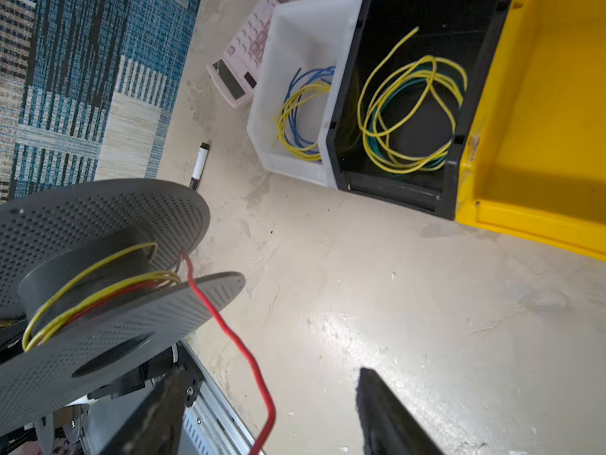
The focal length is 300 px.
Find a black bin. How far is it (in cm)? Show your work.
Pixel: (456, 0)
Edge pixels: (350, 52), (482, 88)
Size in pixels = √((482 − 350)² + (88 − 52)²) = 137 px
True size ≈ 11.9 cm
Distance = focal length × true size / size in pixels = 300 × 11.9 / 137 = 26.1 cm
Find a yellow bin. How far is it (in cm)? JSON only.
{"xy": [579, 164], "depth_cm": 23.5}
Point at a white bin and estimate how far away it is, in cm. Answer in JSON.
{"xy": [312, 26], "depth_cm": 35.2}
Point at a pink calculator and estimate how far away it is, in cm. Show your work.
Pixel: (233, 72)
Edge pixels: (224, 98), (257, 2)
Size in pixels = √((257 − 224)² + (98 − 2)²) = 102 px
True size ≈ 15.3 cm
Distance = focal length × true size / size in pixels = 300 × 15.3 / 102 = 45.0 cm
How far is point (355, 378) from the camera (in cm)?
34.9
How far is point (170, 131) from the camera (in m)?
0.66
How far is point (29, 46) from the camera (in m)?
0.52
